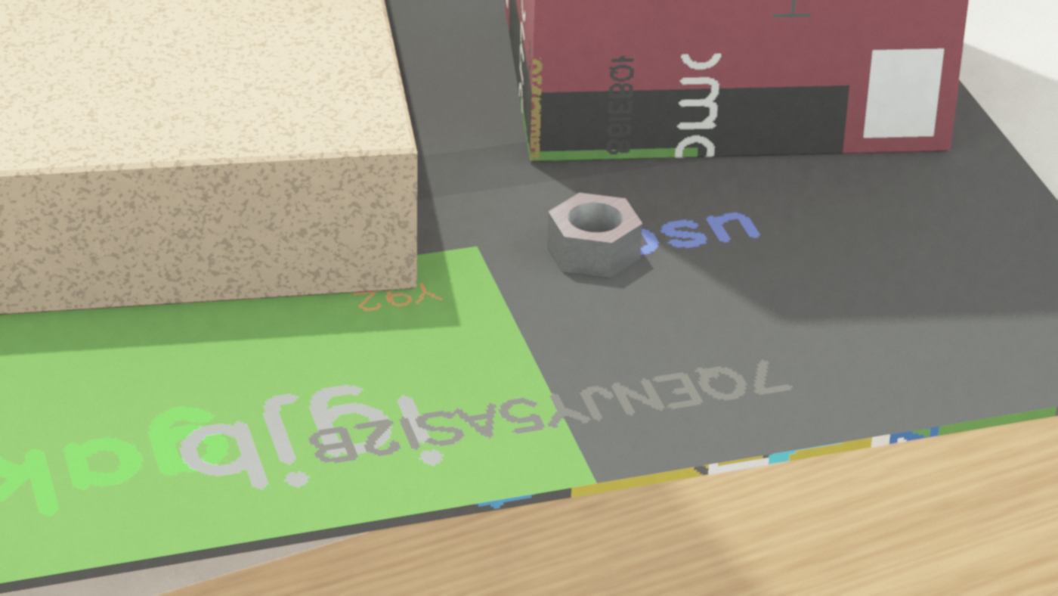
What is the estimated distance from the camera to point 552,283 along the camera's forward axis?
22.09 inches

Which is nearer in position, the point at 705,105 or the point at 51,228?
the point at 51,228

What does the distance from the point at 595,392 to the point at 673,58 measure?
0.086m

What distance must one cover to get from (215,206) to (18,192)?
36 mm

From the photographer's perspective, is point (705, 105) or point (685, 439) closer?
point (685, 439)

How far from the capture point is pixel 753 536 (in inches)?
78.59

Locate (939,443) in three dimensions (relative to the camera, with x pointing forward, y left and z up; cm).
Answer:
(208.8, -29.5, -10.4)

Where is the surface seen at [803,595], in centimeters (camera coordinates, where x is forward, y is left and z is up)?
(194.6, -18.4, -19.9)

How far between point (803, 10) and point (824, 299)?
0.062 m

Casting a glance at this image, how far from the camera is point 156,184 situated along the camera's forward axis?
536 mm

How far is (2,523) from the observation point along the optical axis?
19.57 inches

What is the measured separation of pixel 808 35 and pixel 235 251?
0.126 m

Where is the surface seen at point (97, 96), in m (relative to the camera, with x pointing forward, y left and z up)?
(0.552, 0.082, 0.038)

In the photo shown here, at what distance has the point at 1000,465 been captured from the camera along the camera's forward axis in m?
2.069

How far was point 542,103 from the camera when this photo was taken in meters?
0.588

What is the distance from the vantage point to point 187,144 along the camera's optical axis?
1.769 feet

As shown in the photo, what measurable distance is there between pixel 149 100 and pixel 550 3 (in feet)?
0.271

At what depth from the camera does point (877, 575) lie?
6.449 feet

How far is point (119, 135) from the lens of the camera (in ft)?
1.775

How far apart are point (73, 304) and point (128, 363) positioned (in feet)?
0.065

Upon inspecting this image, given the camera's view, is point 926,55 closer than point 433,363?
No
